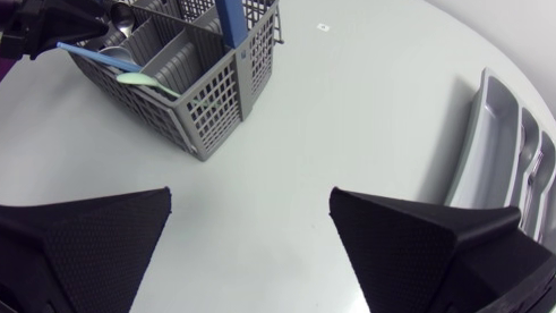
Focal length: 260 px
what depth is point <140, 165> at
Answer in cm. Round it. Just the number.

26

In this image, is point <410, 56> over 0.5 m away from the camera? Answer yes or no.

no

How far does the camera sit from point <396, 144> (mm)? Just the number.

291

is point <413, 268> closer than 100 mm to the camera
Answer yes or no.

yes

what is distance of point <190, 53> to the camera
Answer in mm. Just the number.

218

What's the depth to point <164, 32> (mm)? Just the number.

218

